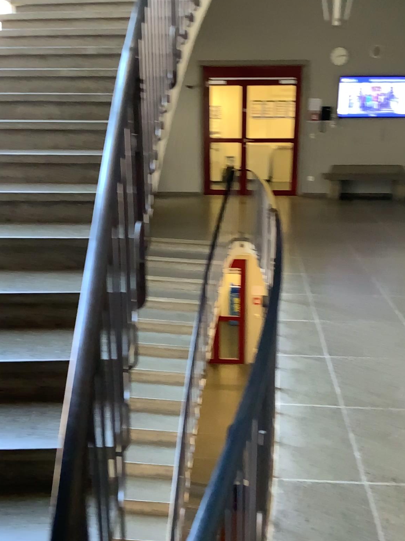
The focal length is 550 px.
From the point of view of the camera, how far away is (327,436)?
283cm

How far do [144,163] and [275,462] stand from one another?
5.27ft

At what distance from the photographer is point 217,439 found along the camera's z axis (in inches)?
48.9

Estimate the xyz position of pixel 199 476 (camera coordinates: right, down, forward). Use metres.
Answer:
(-0.01, 0.44, 1.19)

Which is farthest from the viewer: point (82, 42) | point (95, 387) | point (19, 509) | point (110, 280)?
point (82, 42)

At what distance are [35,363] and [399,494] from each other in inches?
64.6

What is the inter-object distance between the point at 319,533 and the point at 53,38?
12.3 feet

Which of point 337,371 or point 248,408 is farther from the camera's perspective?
point 337,371

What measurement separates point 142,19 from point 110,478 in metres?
2.30

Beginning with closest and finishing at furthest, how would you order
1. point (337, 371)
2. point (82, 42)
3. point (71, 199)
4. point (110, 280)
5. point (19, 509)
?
1. point (110, 280)
2. point (19, 509)
3. point (71, 199)
4. point (337, 371)
5. point (82, 42)

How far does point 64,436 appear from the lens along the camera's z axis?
0.99m

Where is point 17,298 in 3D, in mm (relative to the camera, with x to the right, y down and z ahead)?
(-767, 117, 2318)

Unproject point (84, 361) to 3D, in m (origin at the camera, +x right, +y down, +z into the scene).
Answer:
(-0.27, 0.20, 1.26)

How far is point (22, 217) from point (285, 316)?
8.02ft

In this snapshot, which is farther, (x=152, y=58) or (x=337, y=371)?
(x=337, y=371)

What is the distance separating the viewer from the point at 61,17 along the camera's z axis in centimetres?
435

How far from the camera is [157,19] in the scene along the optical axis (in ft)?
9.44

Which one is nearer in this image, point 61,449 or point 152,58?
point 61,449

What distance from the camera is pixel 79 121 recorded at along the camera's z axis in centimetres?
345

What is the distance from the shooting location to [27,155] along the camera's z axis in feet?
10.2

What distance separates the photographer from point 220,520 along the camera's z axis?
49.4 inches

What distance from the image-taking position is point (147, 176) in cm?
286

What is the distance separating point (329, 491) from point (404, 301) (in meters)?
2.77
